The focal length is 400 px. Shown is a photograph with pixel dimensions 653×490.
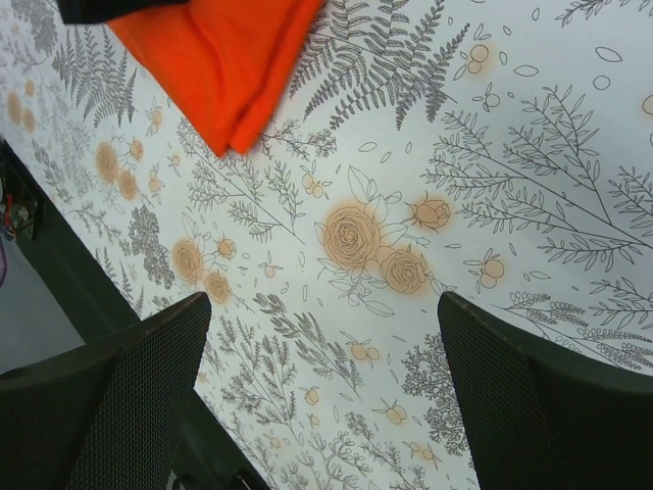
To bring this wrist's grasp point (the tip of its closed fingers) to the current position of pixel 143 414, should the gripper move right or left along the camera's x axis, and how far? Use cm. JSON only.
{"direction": "left", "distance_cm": 4.3}

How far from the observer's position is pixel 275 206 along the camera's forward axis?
28.9cm

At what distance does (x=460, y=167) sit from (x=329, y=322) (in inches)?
5.32

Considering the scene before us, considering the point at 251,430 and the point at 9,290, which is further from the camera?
the point at 9,290

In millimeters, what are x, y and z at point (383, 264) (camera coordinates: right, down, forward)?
(35, 9, 249)

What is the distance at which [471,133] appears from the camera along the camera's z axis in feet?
0.677

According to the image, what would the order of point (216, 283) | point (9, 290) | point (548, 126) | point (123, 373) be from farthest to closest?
point (9, 290) > point (216, 283) > point (548, 126) > point (123, 373)

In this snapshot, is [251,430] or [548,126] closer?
[548,126]

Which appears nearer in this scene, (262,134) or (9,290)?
(262,134)

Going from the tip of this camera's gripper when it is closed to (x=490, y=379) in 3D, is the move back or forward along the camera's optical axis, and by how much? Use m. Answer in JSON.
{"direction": "back", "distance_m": 0.048}

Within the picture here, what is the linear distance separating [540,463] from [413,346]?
0.171 m

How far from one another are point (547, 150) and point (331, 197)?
0.126 m

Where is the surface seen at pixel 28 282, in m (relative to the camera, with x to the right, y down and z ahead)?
(-0.434, 0.047, 0.575)

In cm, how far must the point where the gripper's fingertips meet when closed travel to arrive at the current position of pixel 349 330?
12.9

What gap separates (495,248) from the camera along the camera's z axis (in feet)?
0.689

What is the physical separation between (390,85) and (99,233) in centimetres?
36.1

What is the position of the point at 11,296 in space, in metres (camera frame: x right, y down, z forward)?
(-0.495, 0.074, 0.622)

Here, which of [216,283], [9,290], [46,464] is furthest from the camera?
[9,290]

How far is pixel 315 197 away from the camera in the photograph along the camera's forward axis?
0.880 feet

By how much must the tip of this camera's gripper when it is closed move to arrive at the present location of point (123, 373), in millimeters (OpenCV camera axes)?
(-43, 8, -63)

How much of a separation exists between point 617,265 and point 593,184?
3.9 centimetres

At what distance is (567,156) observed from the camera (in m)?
0.185

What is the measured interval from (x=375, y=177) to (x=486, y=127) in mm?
67

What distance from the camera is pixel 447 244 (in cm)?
22.4

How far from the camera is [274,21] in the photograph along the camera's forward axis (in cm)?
24.1

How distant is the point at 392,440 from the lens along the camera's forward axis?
0.881 ft

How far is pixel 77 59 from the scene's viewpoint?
1.315 ft
